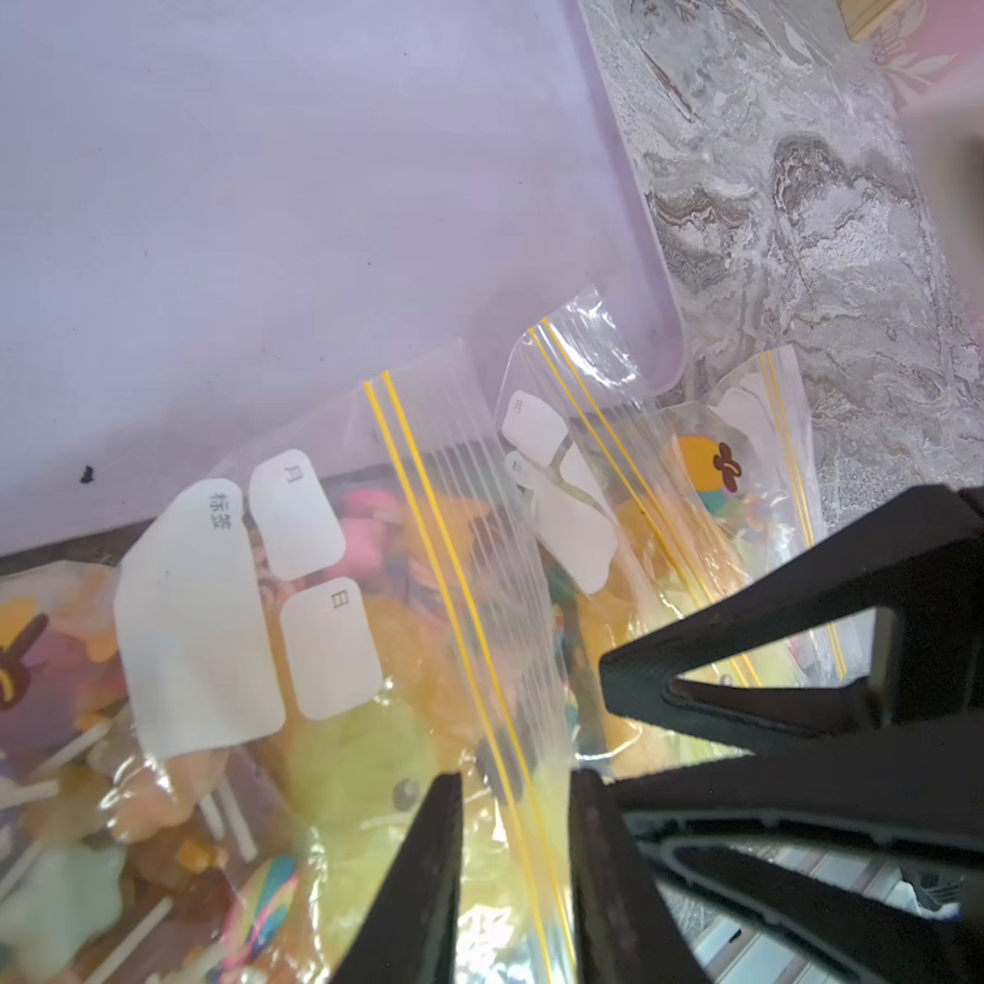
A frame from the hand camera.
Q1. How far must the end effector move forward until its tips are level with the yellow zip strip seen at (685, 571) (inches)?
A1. Around 4.3 inches

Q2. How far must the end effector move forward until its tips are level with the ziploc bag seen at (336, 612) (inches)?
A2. Around 1.5 inches

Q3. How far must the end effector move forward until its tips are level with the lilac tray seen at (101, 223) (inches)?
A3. Around 5.1 inches

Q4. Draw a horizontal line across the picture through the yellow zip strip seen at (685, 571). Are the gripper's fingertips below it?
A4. Yes

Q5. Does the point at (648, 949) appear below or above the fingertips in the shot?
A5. Below

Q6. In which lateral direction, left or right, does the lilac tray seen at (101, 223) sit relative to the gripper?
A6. Left

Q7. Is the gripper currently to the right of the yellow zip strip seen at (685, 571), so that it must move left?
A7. No

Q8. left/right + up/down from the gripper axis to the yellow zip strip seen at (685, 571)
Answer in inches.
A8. Right: 2.5 inches, down: 1.3 inches

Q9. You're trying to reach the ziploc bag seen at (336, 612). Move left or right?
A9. Left

